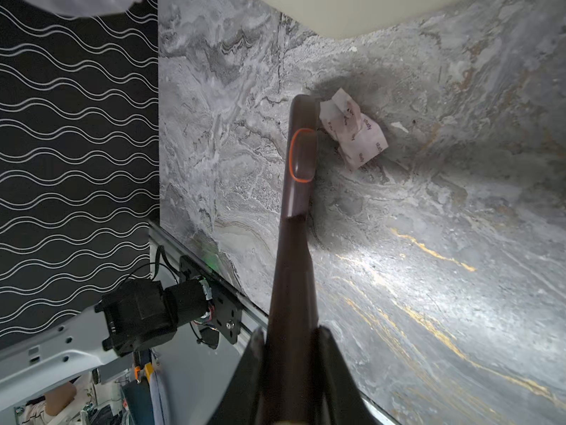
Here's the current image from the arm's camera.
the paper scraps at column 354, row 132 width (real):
0.04 m.
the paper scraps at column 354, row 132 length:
0.07 m.
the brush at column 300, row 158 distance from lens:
0.17 m.
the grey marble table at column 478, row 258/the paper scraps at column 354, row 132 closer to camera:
The grey marble table.
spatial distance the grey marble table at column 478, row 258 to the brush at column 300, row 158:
0.14 m.
